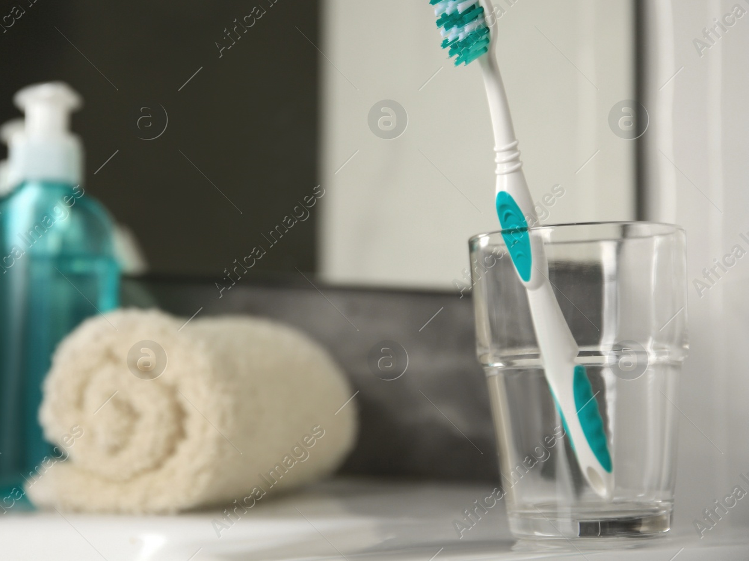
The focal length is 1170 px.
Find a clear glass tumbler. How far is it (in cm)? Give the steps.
Pixel: (616, 361)
Endpoints: (585, 537), (590, 225)
Apparent size = √((590 - 585)² + (537 - 225)²) = 312 px
Real size ≈ 10.5 cm
Distance from the camera = focal length × real size / apparent size = 1170 × 10.5 / 312 = 39.4 cm
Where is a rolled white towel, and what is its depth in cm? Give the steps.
Pixel: (189, 413)
Endpoints: (41, 424), (354, 404)
Apparent size = √((354 - 41)² + (424 - 404)²) = 314 px
Real size ≈ 12.4 cm
Distance from the camera = focal length × real size / apparent size = 1170 × 12.4 / 314 = 46.2 cm
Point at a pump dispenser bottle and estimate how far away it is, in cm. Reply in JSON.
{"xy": [32, 284], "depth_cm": 51.8}
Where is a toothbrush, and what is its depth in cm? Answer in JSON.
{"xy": [521, 217], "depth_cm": 39.5}
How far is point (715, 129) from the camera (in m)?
0.469
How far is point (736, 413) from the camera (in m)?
0.454
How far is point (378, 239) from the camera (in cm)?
64.1
